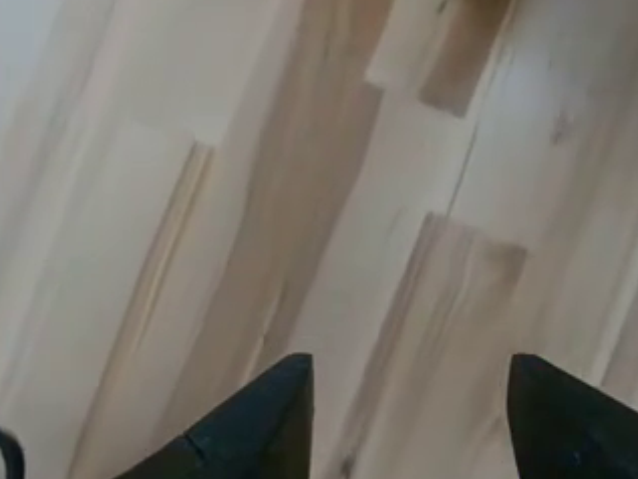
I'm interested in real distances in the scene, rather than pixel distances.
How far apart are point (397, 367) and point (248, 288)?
68 millimetres

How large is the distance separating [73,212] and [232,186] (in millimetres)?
68

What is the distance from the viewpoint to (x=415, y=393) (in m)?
0.26

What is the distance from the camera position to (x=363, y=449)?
256 mm

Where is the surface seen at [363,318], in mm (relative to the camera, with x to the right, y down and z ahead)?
(18, 32, 261)

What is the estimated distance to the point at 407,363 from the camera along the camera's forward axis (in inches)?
10.12

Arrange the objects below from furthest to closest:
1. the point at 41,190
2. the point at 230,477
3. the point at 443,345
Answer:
the point at 41,190 > the point at 443,345 > the point at 230,477

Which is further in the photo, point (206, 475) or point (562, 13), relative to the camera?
point (562, 13)

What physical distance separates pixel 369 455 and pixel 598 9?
0.20m

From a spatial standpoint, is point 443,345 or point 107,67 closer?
point 443,345

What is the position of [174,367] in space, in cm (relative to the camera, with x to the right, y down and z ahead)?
(-5.9, 5.2, 26.8)

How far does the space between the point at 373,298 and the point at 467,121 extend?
0.08 meters

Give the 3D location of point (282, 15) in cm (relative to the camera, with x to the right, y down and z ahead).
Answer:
(-1.4, -9.3, 27.6)

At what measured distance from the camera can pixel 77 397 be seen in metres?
0.27

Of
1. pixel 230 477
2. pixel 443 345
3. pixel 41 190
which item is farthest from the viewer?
pixel 41 190

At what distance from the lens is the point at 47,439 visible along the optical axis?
0.27 m

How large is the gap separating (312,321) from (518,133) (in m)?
0.11

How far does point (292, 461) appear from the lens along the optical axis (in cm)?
8.3

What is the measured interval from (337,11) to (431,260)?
110 mm

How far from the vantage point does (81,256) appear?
0.907ft

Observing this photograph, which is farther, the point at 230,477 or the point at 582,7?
the point at 582,7

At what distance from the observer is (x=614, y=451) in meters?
0.07

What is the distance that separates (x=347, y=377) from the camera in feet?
0.85
